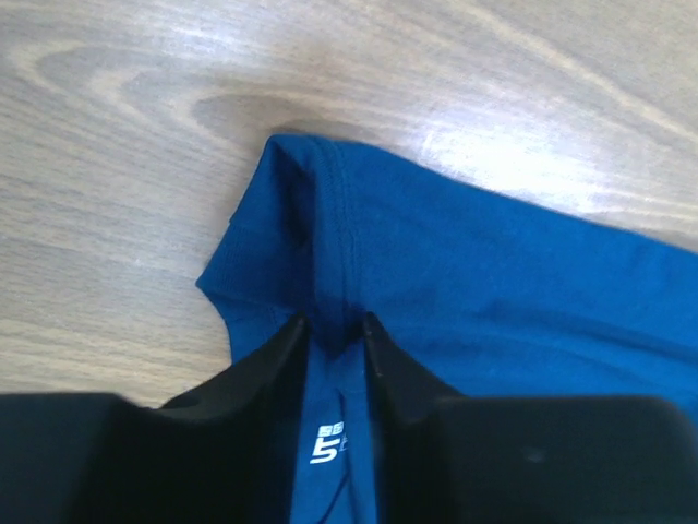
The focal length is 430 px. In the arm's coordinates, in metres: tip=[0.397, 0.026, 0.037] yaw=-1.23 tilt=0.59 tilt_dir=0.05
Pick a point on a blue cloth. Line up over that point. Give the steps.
Blue cloth: pixel (515, 297)
Spot straight below the gripper: (331, 314)
Gap right in the image ≈ 0.079 m
Gap up in the image ≈ -0.004 m
Image right, in the arm's axes = (cos(yaw), sin(yaw)) = (cos(-1.23), sin(-1.23)) = (0.334, -0.942)
Image up, in the arm's axes = (-sin(yaw), cos(yaw)) = (0.942, 0.334)
Move = gap right · image right + gap up · image up = 0.079 · (0.334, -0.942) + (-0.004) · (0.942, 0.334) = (0.023, -0.076) m
Goal = tip + move = (0.397, 0.026) + (0.023, -0.076) = (0.420, -0.050) m
Distance to move = √(0.023² + (-0.076)²) = 0.079 m
Lined up before moving (within 0.02 m)? 0.079 ≥ 0.02, so no
